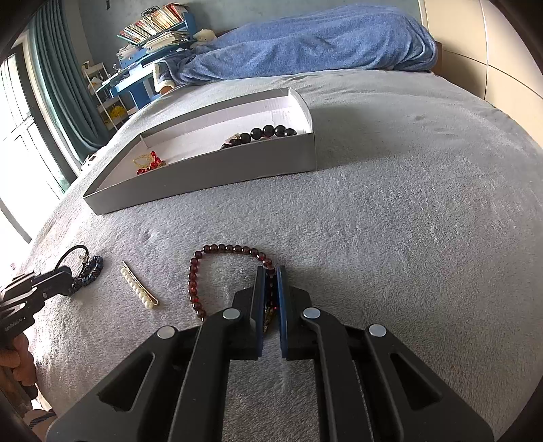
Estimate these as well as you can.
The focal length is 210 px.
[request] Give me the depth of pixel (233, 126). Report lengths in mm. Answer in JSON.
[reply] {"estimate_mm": 290}
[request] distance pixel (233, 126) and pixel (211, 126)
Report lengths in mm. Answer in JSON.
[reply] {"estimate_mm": 50}
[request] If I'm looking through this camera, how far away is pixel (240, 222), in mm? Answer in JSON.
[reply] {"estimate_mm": 154}
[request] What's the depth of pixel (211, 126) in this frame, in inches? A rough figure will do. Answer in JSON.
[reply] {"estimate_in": 12}
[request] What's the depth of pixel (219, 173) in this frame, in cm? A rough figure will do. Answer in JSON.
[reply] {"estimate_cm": 18}
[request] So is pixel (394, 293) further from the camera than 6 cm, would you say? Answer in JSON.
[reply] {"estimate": true}
